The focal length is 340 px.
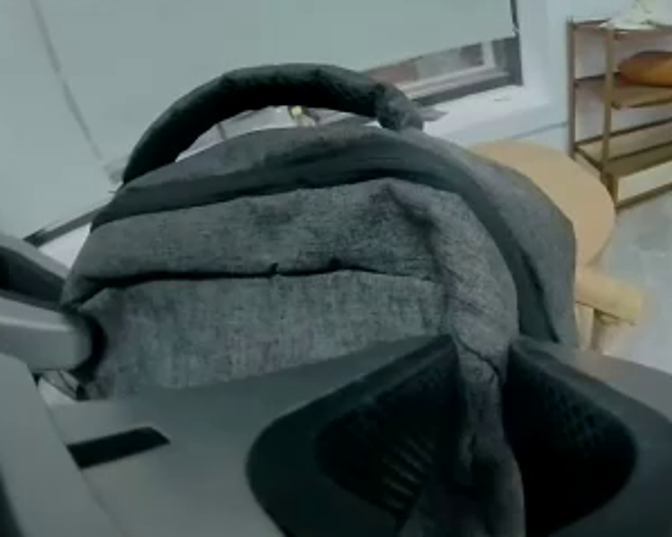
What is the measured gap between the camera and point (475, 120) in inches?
48.12

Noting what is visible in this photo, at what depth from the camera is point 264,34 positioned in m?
1.20

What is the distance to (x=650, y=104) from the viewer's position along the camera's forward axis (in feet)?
2.50

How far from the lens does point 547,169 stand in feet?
2.41

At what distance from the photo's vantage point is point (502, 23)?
1083 mm

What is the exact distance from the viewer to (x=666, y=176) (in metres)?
0.96

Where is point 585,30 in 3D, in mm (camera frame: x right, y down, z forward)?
(823, -819, 769)

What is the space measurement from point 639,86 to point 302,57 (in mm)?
1405

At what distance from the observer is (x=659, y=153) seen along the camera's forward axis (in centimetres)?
112.1

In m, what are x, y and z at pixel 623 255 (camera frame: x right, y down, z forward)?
(1.061, 0.015, 1.005)

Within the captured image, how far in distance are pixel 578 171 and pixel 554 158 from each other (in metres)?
0.10

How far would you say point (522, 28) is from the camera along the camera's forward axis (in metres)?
1.06

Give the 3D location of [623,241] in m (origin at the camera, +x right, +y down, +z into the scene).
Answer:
(1.100, -0.041, 1.033)

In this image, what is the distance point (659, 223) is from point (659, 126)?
679 mm

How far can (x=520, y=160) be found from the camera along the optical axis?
788mm
